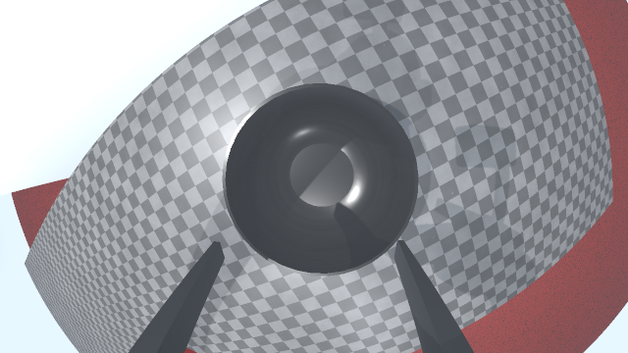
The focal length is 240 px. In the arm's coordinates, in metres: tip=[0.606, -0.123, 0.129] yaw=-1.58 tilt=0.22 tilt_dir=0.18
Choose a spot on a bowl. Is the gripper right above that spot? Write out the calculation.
Bowl: pixel (320, 179)
Spot straight below the gripper: (320, 194)
Gap right in the image ~ 0.001 m
Gap up in the image ~ 0.015 m
Image right, in the arm's axes = (cos(yaw), sin(yaw)) = (cos(-1.58), sin(-1.58)) = (-0.009, -1.000)
Image up, in the arm's axes = (-sin(yaw), cos(yaw)) = (1.000, -0.009)
Move = gap right * image right + gap up * image up = 0.001 * (-0.009, -1.000) + 0.015 * (1.000, -0.009) = (0.015, -0.001) m
Goal = tip + move = (0.606, -0.123) + (0.015, -0.001) = (0.621, -0.124) m
Distance to move = sqrt(0.015**2 + (-0.001)**2) = 0.015 m
Lined up (within 0.02 m)? 0.015 < 0.02, so yes
